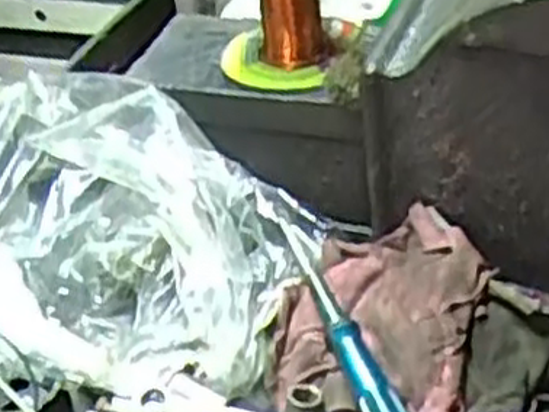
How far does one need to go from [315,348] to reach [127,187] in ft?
0.551

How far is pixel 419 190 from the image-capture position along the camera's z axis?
61.8 centimetres

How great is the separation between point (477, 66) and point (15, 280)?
323 millimetres

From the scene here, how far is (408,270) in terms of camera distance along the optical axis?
2.048 feet

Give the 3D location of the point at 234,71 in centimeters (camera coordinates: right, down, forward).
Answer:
(-2.6, -8.8, 67.0)

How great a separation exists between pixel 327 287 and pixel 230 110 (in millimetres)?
133

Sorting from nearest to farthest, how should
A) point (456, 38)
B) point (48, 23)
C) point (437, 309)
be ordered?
point (456, 38), point (437, 309), point (48, 23)

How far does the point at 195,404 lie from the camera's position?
1.974 feet

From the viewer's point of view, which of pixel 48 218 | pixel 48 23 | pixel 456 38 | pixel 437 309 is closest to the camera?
pixel 456 38

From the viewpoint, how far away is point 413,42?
1.990ft

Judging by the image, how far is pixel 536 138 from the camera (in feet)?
1.843

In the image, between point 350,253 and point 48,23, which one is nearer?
point 350,253

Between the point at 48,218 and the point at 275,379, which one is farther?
the point at 48,218

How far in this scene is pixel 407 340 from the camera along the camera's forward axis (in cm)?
58.8

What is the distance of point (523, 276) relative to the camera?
629mm

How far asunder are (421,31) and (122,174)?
208 millimetres

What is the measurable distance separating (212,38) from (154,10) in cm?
27.6

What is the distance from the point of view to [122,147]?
68.0 centimetres

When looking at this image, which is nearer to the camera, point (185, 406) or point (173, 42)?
point (185, 406)

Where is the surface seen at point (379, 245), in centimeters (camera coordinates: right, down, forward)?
(6.7, 2.5, 64.5)

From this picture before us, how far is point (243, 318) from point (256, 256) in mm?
43

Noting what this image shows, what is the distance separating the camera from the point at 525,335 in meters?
0.608

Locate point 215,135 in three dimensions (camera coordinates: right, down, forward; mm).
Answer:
(-38, -46, 672)
